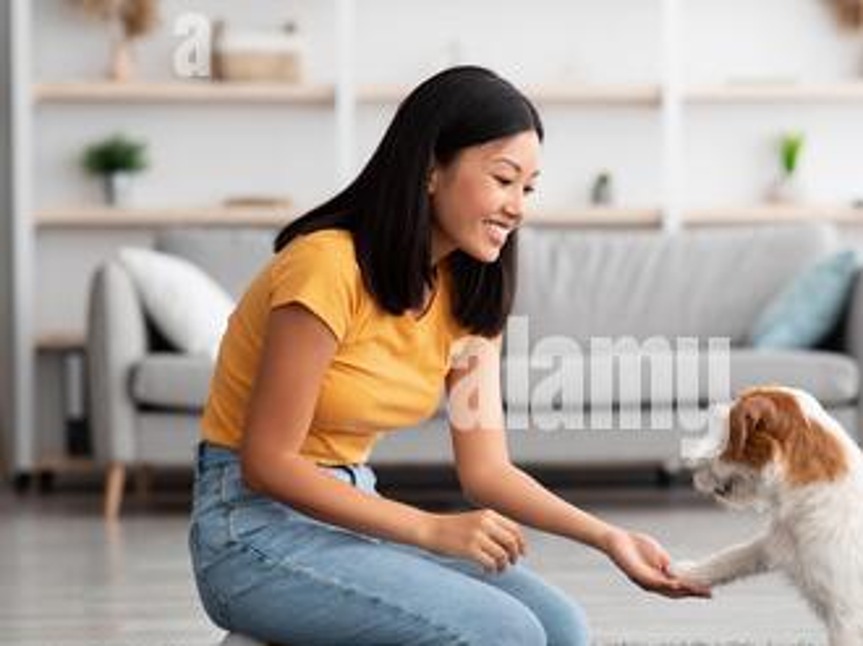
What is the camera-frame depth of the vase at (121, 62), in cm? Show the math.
Edges: (122, 38), (120, 81)
True span across the view ≈ 15.0 cm
Apparent span = √((122 − 120)² + (81 − 38)²) = 43 px
Focal length ≈ 3410 px
Depth = focal length × true span / apparent span = 3410 × 15.0 / 43 = 1189.5 cm
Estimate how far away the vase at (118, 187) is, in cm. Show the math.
Edges: (117, 171), (117, 207)
True span across the view ≈ 12.8 cm
Apparent span = 207 − 171 = 36 px
Depth = focal length × true span / apparent span = 3410 × 12.8 / 36 = 1212.4 cm
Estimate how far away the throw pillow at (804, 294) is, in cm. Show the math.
Edges: (755, 348), (854, 251)
True span across the view ≈ 40.6 cm
Apparent span = √((854 − 755)² + (348 − 251)²) = 139 px
Depth = focal length × true span / apparent span = 3410 × 40.6 / 139 = 996.0 cm
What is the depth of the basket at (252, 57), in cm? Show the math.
Edges: (212, 51), (302, 55)
True span across the view ≈ 31.4 cm
Apparent span = √((302 − 212)² + (55 − 51)²) = 90 px
Depth = focal length × true span / apparent span = 3410 × 31.4 / 90 = 1189.7 cm
